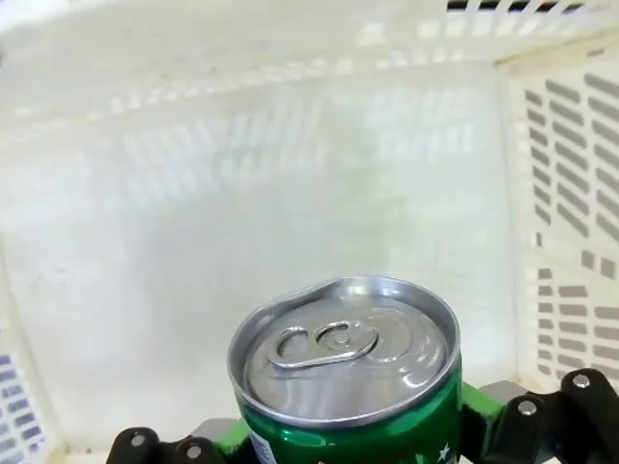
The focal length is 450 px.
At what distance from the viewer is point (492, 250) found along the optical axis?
29.1 cm

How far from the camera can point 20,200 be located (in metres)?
0.267

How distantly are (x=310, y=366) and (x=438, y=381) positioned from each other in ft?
0.102

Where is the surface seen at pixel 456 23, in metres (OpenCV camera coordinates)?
(0.053, -0.078, 0.149)

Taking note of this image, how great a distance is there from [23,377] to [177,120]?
21.6 centimetres

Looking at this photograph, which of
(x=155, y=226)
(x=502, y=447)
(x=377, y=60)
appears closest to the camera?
(x=502, y=447)

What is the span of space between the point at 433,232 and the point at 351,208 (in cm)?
5.7

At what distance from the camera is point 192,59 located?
0.519 feet

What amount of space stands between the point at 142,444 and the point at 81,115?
0.204 meters

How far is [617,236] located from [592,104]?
0.066 meters

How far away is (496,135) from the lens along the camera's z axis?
278 mm

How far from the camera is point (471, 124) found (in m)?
0.275

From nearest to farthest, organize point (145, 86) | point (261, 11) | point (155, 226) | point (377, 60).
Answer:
point (261, 11)
point (145, 86)
point (377, 60)
point (155, 226)

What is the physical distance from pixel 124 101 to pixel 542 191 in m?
0.249

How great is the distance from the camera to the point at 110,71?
14.3 cm

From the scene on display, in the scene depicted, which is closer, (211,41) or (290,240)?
(211,41)

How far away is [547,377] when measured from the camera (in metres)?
0.261

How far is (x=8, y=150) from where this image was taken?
0.259 m

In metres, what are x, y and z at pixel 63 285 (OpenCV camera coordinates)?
(-0.170, 0.035, 0.279)

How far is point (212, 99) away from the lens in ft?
0.866

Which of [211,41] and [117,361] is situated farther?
[117,361]

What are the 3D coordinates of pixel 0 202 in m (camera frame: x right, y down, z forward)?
(-0.217, -0.023, 0.266)

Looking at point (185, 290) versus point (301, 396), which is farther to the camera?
point (185, 290)
